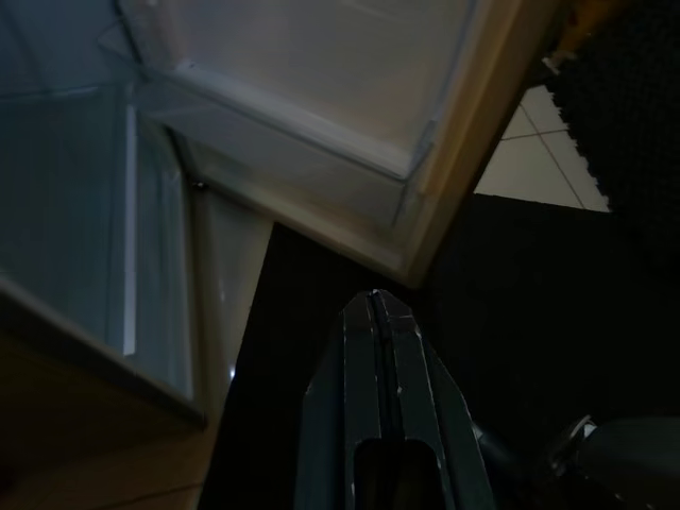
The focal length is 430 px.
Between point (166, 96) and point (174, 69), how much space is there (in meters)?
0.038

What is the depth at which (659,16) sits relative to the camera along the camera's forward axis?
910 mm

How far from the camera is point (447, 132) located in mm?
472

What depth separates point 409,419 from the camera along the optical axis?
6.7cm

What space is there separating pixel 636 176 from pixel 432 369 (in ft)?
3.462

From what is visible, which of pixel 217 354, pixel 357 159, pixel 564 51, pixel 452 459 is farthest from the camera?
pixel 564 51

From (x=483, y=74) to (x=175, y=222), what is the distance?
586 millimetres

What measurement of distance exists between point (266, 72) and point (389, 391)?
0.544 metres

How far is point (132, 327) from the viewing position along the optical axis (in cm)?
46.8

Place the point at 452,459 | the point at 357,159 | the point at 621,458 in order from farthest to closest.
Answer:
the point at 357,159, the point at 621,458, the point at 452,459

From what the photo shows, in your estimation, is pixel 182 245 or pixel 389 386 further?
pixel 182 245

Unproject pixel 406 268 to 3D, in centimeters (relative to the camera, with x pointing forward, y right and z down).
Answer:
(76.9, 12.1, 2.6)

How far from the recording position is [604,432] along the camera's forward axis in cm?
38.7

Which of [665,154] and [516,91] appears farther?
[665,154]

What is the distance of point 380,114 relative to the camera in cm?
51.3

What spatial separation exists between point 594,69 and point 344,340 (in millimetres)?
1197

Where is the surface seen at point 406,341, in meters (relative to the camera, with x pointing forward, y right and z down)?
(0.081, 0.013, 0.017)

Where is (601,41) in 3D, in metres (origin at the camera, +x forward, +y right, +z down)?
(0.996, 0.631, -0.510)

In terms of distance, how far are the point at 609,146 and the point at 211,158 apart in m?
0.880

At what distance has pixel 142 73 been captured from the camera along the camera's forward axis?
1.878 feet

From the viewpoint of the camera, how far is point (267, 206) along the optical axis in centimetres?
83.8

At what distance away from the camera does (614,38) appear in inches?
38.43

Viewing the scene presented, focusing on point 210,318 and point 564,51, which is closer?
point 210,318
